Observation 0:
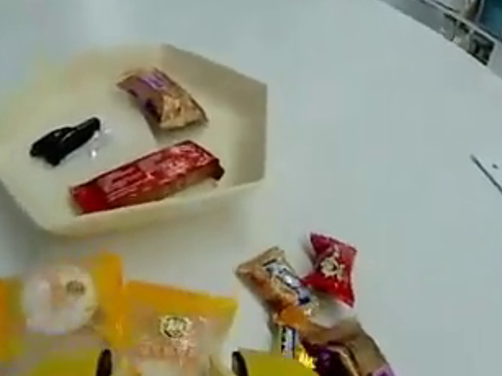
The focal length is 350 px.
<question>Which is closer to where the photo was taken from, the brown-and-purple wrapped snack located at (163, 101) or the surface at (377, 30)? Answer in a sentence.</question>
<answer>Between the brown-and-purple wrapped snack located at (163, 101) and the surface at (377, 30), the lens is nearest to the brown-and-purple wrapped snack located at (163, 101).</answer>
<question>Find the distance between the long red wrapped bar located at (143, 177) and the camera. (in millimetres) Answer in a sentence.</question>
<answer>The distance between the camera and the long red wrapped bar located at (143, 177) comes out to 190 millimetres.</answer>
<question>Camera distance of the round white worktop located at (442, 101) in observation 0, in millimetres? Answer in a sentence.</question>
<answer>The picture puts the round white worktop located at (442, 101) in observation 0 at a depth of 434 millimetres.</answer>
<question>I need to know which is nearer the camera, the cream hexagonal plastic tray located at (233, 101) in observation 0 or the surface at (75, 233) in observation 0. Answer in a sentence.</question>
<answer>Out of the cream hexagonal plastic tray located at (233, 101) in observation 0 and the surface at (75, 233) in observation 0, closest to the camera is the surface at (75, 233) in observation 0.</answer>
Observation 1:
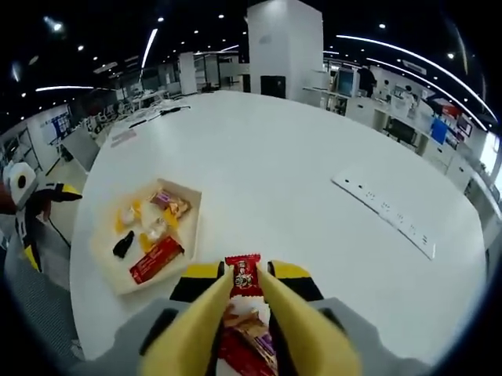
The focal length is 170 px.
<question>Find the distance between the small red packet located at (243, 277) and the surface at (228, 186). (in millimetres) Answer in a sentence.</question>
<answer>Between the small red packet located at (243, 277) and the surface at (228, 186), the distance is 219 millimetres.</answer>
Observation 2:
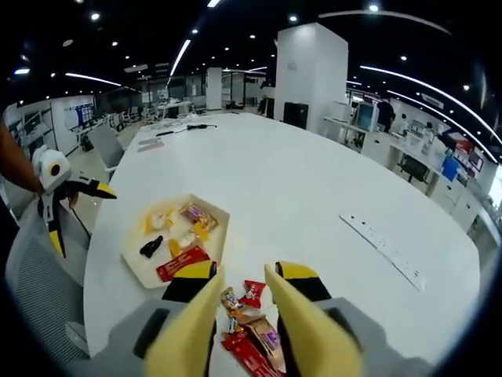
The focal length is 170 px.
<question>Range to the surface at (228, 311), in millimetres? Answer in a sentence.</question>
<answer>The surface at (228, 311) appears at a camera distance of 182 millimetres.</answer>
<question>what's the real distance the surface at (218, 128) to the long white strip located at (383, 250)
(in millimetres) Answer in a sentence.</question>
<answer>The Euclidean distance from the surface at (218, 128) to the long white strip located at (383, 250) measures 1070 millimetres.</answer>
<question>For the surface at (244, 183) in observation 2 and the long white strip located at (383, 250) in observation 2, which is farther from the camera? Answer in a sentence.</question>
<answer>Of the surface at (244, 183) in observation 2 and the long white strip located at (383, 250) in observation 2, the more remote from the camera is the surface at (244, 183) in observation 2.</answer>
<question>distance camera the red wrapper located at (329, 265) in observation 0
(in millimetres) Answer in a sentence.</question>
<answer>The red wrapper located at (329, 265) in observation 0 sits 181 millimetres from the camera.</answer>
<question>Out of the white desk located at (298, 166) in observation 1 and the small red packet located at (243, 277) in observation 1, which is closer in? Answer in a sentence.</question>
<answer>Comparing how far the white desk located at (298, 166) in observation 1 and the small red packet located at (243, 277) in observation 1 are from the camera, the nearer is the small red packet.</answer>
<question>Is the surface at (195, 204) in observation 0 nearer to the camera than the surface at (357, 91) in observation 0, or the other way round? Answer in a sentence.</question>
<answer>Of the surface at (357, 91) in observation 0 and the surface at (195, 204) in observation 0, the lower depth value goes to the surface at (195, 204) in observation 0.</answer>
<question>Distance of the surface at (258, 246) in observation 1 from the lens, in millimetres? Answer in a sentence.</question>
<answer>From where the picture was taken, the surface at (258, 246) in observation 1 is about 216 millimetres away.</answer>
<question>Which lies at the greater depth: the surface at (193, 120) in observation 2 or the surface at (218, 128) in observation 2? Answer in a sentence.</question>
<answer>Of the surface at (193, 120) in observation 2 and the surface at (218, 128) in observation 2, the one farther from the camera is the surface at (193, 120) in observation 2.</answer>
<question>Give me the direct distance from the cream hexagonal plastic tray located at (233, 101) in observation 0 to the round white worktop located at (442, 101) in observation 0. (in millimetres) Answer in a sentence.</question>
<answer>The round white worktop located at (442, 101) in observation 0 lies at a distance from the cream hexagonal plastic tray located at (233, 101) in observation 0 of about 339 millimetres.</answer>
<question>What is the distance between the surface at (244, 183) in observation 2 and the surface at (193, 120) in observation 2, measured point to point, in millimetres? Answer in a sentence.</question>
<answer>The segment joining the surface at (244, 183) in observation 2 and the surface at (193, 120) in observation 2 has a length of 1138 millimetres.</answer>
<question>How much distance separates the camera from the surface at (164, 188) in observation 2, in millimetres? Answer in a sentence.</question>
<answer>The camera is separated from the surface at (164, 188) in observation 2 by 424 millimetres.</answer>
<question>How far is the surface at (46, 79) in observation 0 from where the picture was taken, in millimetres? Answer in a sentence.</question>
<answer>The estimated depth of the surface at (46, 79) in observation 0 from the camera is 245 millimetres.</answer>
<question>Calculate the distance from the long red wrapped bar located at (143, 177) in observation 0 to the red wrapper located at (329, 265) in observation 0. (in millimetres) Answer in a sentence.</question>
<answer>The distance from the long red wrapped bar located at (143, 177) in observation 0 to the red wrapper located at (329, 265) in observation 0 is 115 millimetres.</answer>
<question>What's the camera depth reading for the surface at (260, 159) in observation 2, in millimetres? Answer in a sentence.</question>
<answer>From where the picture was taken, the surface at (260, 159) in observation 2 is about 610 millimetres away.</answer>
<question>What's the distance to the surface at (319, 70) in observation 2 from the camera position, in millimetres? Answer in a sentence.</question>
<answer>As far as I can tell, the surface at (319, 70) in observation 2 is 2032 millimetres from the camera.</answer>
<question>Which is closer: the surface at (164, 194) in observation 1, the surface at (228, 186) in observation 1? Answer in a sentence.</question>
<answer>Of the surface at (164, 194) in observation 1 and the surface at (228, 186) in observation 1, the one in front from the camera's view is the surface at (164, 194) in observation 1.</answer>
